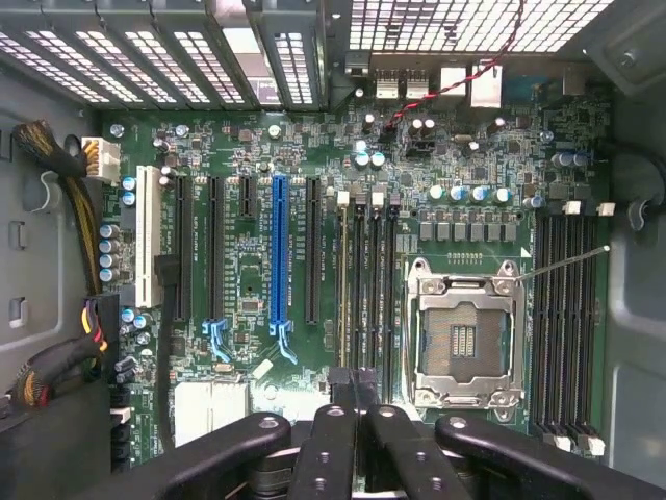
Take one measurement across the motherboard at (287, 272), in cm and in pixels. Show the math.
True size: about 31.9 cm
Edges: (102, 276), (605, 266)
Size in the image = sqrt((605 - 102)^2 + (276 - 266)^2) = 503 px
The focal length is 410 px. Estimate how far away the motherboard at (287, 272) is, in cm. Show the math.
Depth = focal length * true size / size in the image = 410 * 31.9 / 503 = 26.0 cm
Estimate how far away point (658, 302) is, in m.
0.227
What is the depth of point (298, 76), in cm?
20.7
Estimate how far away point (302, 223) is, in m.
0.261
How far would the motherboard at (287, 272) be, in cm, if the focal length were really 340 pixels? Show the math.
Depth = focal length * true size / size in the image = 340 * 31.9 / 503 = 21.6 cm
